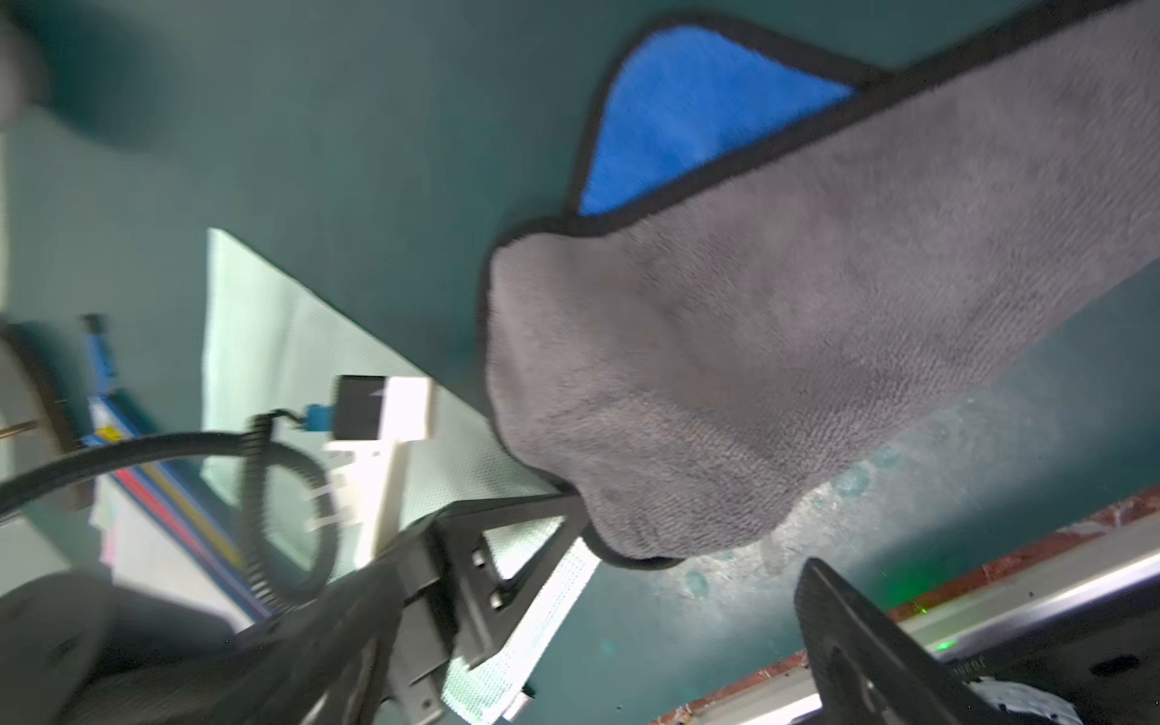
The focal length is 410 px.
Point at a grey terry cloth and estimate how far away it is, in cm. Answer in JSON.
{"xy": [722, 333], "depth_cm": 18.8}
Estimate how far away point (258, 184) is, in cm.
27.3
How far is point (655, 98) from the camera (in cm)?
17.7
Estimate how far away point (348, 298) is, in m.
0.271
